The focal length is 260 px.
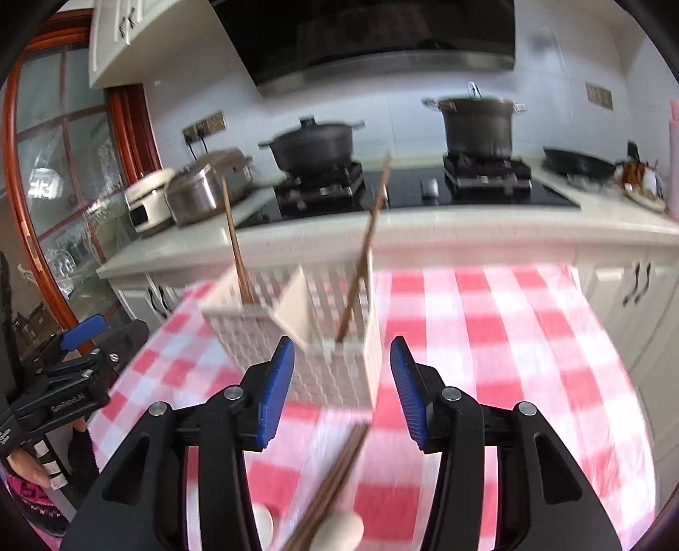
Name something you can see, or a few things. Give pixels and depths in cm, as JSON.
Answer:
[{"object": "red-and-white checked tablecloth", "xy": [509, 339], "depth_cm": 28.2}, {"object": "white lattice plastic utensil basket", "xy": [340, 373], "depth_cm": 21.6}]

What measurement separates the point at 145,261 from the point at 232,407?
29.89 inches

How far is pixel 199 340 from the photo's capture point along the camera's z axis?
0.405m

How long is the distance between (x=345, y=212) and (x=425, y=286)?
8.39 inches

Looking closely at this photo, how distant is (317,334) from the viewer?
0.288 meters

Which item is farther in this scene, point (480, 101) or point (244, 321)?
point (480, 101)

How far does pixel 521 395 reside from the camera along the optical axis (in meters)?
0.214

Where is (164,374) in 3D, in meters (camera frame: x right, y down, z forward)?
(-0.294, 0.157, 0.343)

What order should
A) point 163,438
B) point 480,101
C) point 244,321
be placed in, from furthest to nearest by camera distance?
1. point 480,101
2. point 244,321
3. point 163,438

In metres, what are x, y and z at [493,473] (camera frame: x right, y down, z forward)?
(0.138, 0.174, 0.157)

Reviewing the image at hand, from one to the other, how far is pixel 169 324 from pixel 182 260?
17.5 centimetres

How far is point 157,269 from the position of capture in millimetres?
608

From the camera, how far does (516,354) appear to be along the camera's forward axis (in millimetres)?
262

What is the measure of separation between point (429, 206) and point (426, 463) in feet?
1.370

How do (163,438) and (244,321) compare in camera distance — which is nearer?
(163,438)

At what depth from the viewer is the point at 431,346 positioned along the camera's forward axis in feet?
1.017

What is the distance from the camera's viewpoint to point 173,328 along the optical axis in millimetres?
453

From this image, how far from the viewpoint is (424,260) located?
0.446 m
